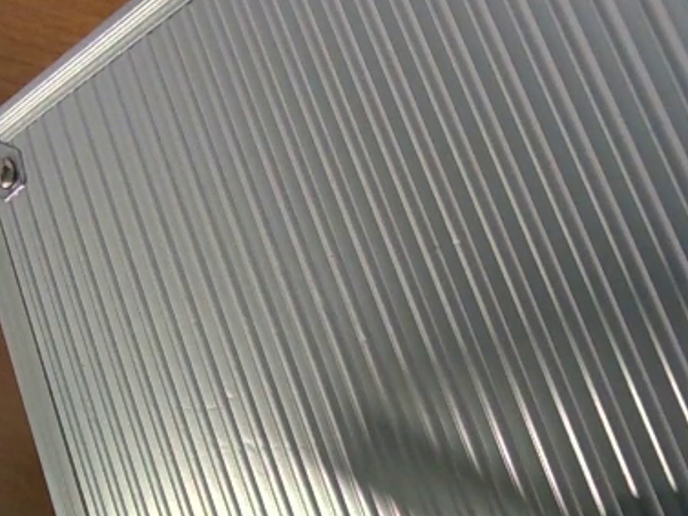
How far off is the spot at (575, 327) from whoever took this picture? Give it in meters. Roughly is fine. 0.10
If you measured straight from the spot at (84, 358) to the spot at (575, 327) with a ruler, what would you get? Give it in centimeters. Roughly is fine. 9
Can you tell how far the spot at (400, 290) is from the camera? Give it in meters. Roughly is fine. 0.11
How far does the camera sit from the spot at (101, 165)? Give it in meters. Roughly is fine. 0.14
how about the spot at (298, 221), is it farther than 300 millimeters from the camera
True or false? false
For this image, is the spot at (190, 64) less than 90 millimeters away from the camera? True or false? false
